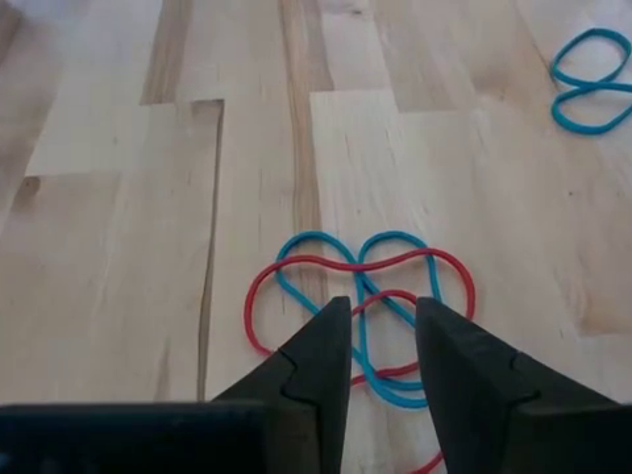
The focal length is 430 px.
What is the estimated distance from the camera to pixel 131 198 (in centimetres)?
18.7

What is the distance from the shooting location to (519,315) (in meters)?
0.148

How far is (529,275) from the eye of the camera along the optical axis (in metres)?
0.156

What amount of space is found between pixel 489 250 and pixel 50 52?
257mm

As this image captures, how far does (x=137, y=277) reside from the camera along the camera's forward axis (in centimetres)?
16.5

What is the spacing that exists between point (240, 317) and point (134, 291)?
0.042 metres

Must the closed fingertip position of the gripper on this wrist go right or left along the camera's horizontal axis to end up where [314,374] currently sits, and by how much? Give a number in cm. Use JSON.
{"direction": "left", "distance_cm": 1.8}

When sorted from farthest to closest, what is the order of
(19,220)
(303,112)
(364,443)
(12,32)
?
1. (12,32)
2. (303,112)
3. (19,220)
4. (364,443)

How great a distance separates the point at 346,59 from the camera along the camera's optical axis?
0.235 meters

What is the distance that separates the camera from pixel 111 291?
0.532 ft

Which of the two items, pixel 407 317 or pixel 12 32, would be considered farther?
pixel 12 32

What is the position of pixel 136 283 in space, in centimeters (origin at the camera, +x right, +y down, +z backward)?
(-6.7, 1.7, -16.3)

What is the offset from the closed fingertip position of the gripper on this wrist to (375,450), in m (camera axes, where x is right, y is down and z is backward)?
(0.000, 0.044, -0.018)

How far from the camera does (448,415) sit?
81 millimetres

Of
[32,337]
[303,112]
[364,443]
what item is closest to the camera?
[364,443]

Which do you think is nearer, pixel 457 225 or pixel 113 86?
pixel 457 225

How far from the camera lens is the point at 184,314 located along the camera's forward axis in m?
0.156

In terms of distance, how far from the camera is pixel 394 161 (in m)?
0.192

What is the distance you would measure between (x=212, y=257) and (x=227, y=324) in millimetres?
29

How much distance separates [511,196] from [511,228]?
0.055ft

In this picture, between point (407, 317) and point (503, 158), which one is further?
point (503, 158)

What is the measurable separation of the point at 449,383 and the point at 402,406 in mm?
53

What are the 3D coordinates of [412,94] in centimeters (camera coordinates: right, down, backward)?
(5.0, -7.4, -21.7)

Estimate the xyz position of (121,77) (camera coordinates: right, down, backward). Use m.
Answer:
(-0.103, -0.085, -0.234)

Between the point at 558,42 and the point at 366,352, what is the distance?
21.8 centimetres

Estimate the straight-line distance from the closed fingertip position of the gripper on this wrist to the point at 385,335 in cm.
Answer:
4.1

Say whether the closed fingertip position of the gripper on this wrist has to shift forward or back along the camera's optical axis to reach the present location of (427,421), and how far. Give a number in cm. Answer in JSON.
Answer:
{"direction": "forward", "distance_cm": 2.2}
